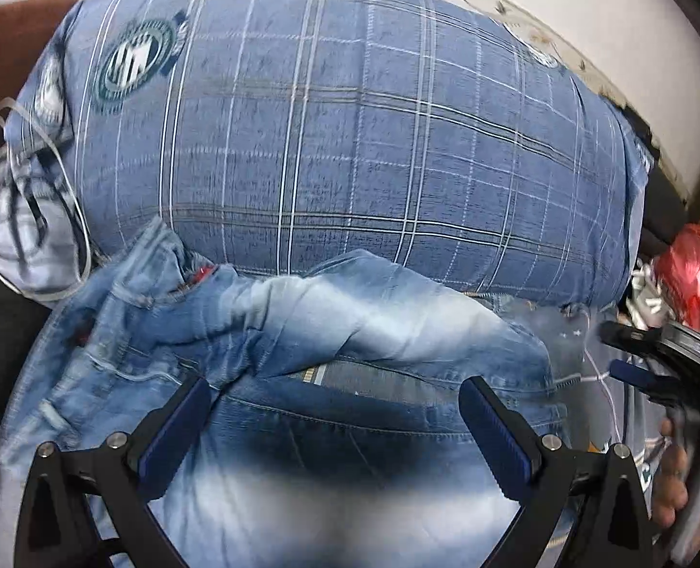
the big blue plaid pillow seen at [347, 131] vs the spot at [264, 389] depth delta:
0.071 m.
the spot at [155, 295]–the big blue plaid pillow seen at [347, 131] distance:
0.275 m.
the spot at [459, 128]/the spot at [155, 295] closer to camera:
The spot at [155, 295].
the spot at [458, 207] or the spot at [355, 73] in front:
The spot at [355, 73].
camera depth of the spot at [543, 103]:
0.324 m.
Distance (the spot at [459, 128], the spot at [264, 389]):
0.375 m.
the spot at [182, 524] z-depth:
0.137 m.
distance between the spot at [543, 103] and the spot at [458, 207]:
0.243 m.
